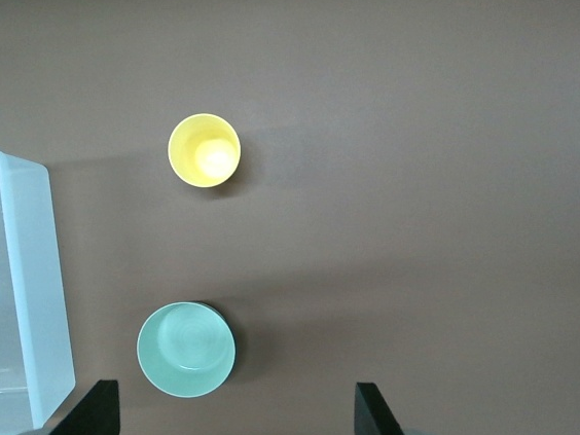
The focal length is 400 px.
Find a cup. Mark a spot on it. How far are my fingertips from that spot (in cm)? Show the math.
Where the fingertips would meet: pixel (239, 388), depth ≈ 16.4 cm
Cup: pixel (205, 149), depth ≈ 48.0 cm
Ahead = object depth - fingertip depth = 48.0 - 16.4 = 31.6 cm
Right of the fingertips ≈ -6.1 cm
Down from the fingertips ≈ -16.9 cm
Straight-line distance = √(ahead² + right² + down²) = √(31.6² + (-6.1)² + (-16.9)²) = 36.4 cm
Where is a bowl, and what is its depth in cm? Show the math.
Location: (187, 350)
Edges: (137, 350), (236, 350)
Apparent size = 236 - 137 = 99 px
True size ≈ 12.3 cm
Depth = focal length × true size / apparent size = 400 × 12.3 / 99 = 49.7 cm
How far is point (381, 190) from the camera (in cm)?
49.8
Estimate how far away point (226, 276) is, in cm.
51.8
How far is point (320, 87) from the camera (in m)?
0.485
